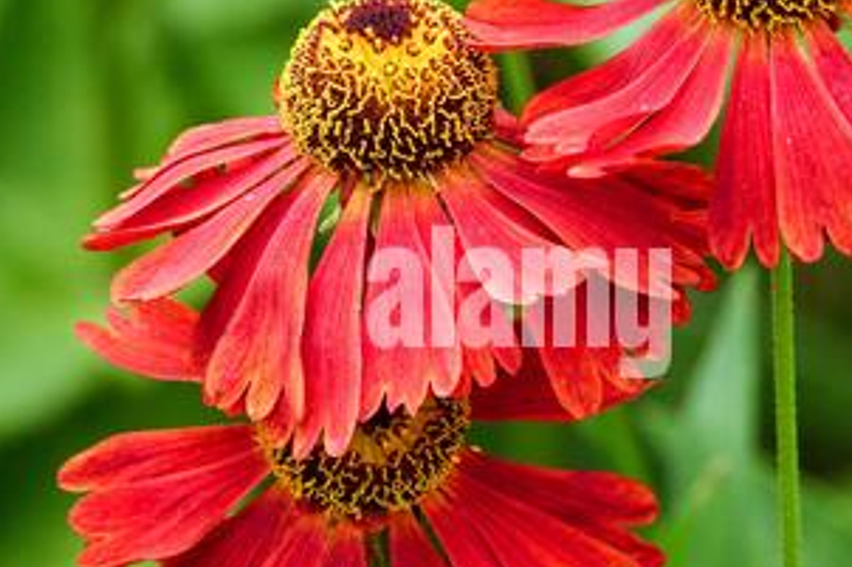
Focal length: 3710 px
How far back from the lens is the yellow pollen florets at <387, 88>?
around 13.0 in
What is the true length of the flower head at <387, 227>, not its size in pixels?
around 2.1 in
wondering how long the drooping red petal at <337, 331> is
around 0.9 in
